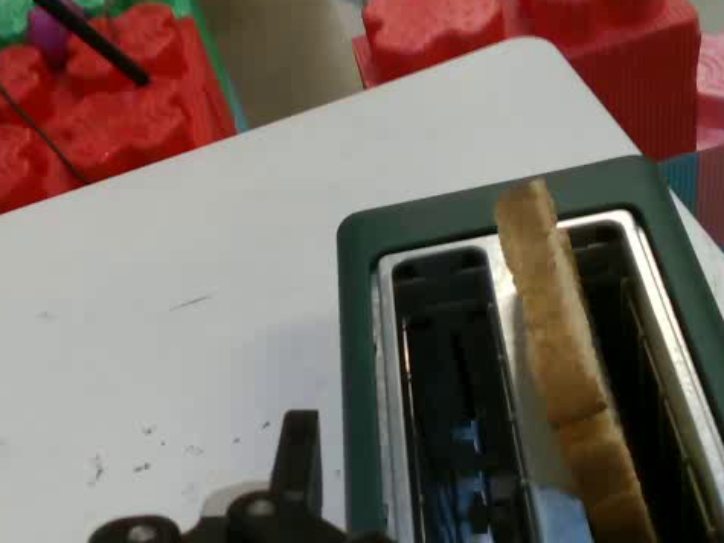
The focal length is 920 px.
Query: What's the camera's distance to the toast seen at column 569, row 351?
Result: 23.9 cm.
Query: What's the camera's distance to the toaster seen at column 360, row 351?
Result: 31.7 cm.
Query: What's the camera's distance to pixel column 703, row 44?
Result: 99.0 cm.
Query: What's the camera's distance to pixel column 118, row 472?
Result: 50.3 cm.
Query: What's the camera's distance to pixel column 211, row 211?
Result: 64.1 cm.
Query: What's the camera's distance to pixel column 709, row 336?
Result: 28.8 cm.
Query: Camera distance of pixel column 76, row 351?
Result: 57.5 cm.
